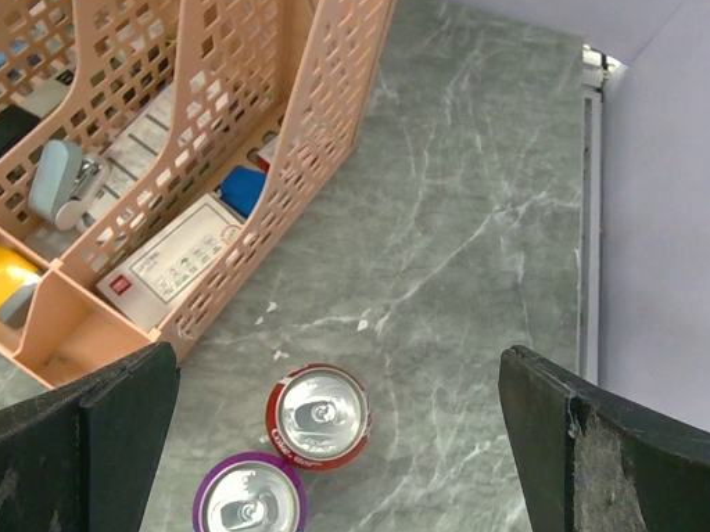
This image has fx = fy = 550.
100 mm wide hole, the red can at (318, 419) pass or not
A: No B: Yes
Answer: B
Find the real distance, not the image one, between the small white box at (149, 284) and the purple can at (251, 502).
A: 186 mm B: 264 mm C: 376 mm
Answer: A
